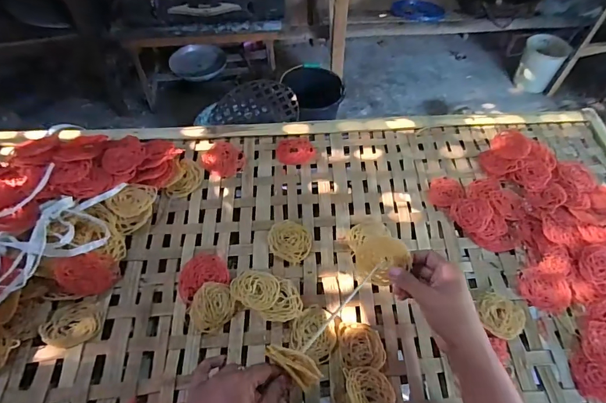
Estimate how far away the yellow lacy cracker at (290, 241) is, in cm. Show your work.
Endpoints: (267, 241), (312, 241)
Real span ≈ 6.6 cm
Span in pixels = 312 - 267 = 45 px
Focal length ≈ 390 px
Depth = focal length × real span / span in pixels = 390 × 6.6 / 45 = 57.2 cm
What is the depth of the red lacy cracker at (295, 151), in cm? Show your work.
Endpoints: (275, 151), (316, 151)
Real span ≈ 7.0 cm
Span in pixels = 316 - 275 = 41 px
Depth = focal length × real span / span in pixels = 390 × 7.0 / 41 = 66.6 cm
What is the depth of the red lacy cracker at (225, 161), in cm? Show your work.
Endpoints: (200, 159), (244, 159)
Real span ≈ 7.4 cm
Span in pixels = 244 - 200 = 44 px
Depth = focal length × real span / span in pixels = 390 × 7.4 / 44 = 65.6 cm
